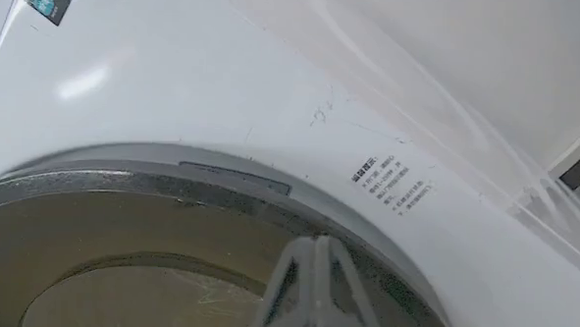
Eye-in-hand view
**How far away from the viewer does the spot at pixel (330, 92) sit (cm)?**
~30 cm

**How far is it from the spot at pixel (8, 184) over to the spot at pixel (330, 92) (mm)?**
~215 mm

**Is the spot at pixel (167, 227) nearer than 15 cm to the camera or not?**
No

